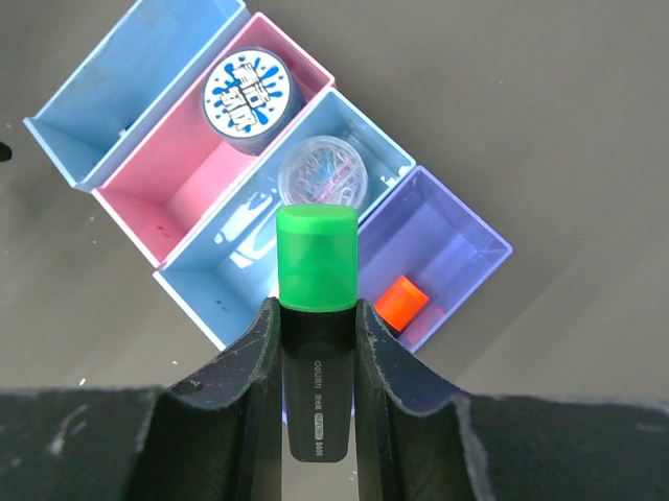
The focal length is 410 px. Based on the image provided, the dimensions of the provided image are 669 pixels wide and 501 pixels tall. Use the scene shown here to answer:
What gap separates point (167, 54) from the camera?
33.0 cm

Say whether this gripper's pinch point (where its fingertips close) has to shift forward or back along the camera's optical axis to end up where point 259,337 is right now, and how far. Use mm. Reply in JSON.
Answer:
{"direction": "back", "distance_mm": 44}

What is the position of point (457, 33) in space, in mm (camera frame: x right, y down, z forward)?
(96, -172, 317)

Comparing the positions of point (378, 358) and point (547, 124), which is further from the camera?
point (547, 124)

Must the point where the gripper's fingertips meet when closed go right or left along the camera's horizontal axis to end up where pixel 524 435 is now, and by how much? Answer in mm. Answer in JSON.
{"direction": "right", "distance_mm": 18}

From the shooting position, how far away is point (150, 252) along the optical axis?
0.871 feet

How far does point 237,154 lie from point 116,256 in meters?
0.140

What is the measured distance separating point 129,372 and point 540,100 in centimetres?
39.7

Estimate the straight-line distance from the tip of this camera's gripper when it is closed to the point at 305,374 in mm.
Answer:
25

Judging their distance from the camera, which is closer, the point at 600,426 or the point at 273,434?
the point at 600,426

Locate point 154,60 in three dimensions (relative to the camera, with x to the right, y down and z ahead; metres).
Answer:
(-0.144, -0.155, 0.324)

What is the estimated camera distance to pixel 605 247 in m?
0.291

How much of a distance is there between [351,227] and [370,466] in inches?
2.69

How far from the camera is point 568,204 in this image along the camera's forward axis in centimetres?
29.7

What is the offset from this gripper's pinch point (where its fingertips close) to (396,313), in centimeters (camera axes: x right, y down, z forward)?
(4.8, 2.3, 14.5)

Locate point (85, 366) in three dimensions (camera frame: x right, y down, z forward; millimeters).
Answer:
(-218, 99, 355)

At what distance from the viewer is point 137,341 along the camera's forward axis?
34.8cm

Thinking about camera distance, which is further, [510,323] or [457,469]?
[510,323]

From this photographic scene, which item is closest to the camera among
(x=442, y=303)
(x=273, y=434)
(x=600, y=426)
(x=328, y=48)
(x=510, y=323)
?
(x=600, y=426)

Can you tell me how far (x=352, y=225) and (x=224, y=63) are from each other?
0.197 m

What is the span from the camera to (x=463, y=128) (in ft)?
1.024

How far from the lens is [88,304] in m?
0.358

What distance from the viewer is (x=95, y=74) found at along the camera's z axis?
299mm

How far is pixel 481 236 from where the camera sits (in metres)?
0.259

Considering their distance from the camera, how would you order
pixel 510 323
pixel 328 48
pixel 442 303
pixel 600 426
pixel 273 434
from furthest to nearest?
pixel 328 48
pixel 510 323
pixel 442 303
pixel 273 434
pixel 600 426

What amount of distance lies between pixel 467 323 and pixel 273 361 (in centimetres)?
24.1

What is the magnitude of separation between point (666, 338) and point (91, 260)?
0.455m
